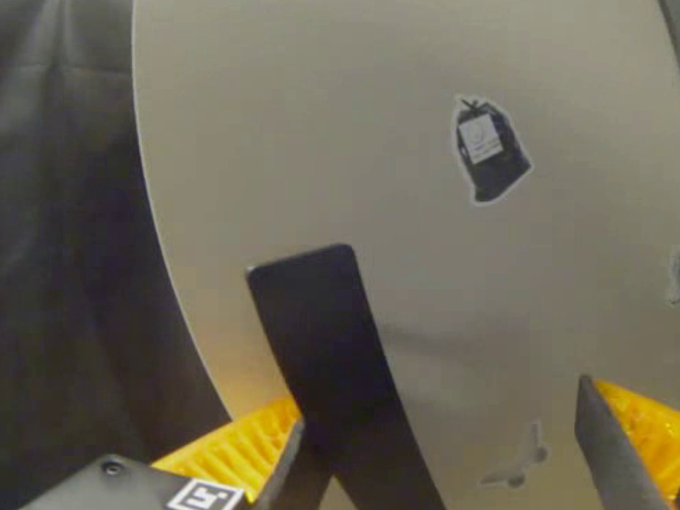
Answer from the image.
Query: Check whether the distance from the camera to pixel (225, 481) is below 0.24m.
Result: yes
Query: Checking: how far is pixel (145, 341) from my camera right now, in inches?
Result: Looks like 31.2in.
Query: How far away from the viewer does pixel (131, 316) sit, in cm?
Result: I'd estimate 76.6cm.
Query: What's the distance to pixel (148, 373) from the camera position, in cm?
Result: I'd estimate 78.4cm.
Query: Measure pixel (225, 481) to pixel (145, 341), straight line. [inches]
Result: Around 30.8in.
